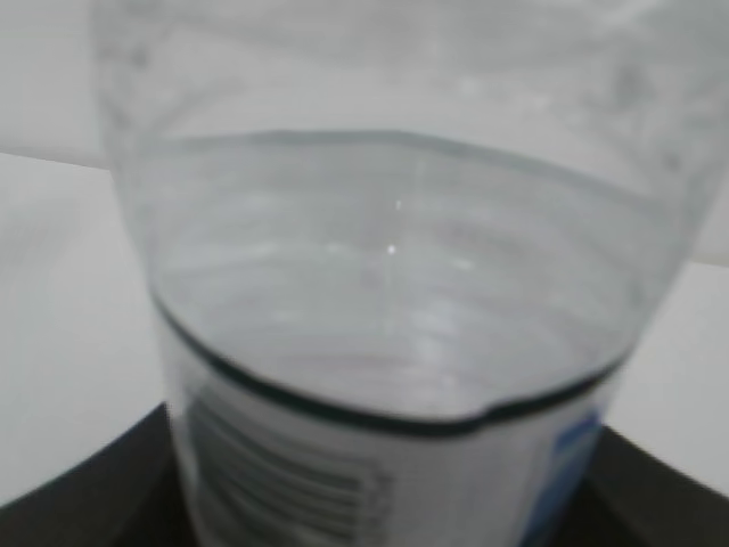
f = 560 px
the surface at 57,414–the surface at 661,349 distance - 13.7 inches
the surface at 662,382–the surface at 100,329 distance - 13.2 inches
the surface at 707,460–the surface at 698,206 distance - 8.5 inches
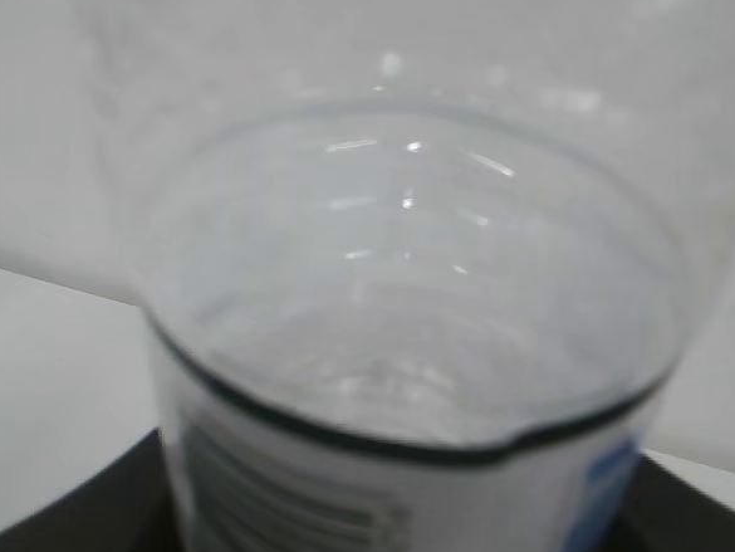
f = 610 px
the surface at 121,296–the surface at 93,306 distance - 0.9 inches
the surface at 87,404–the surface at 69,29 distance - 8.9 inches
the surface at 84,225–the surface at 32,253 distance - 2.5 inches
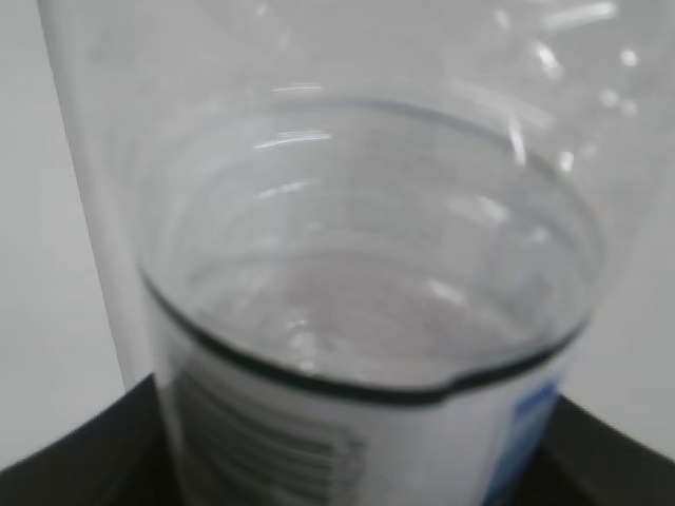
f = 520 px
the surface at 35,372–the surface at 610,348 distance - 16.0 inches
the surface at 32,412–the surface at 648,312 distance - 17.0 inches
the surface at 25,281–the surface at 648,400 distance - 17.0 inches
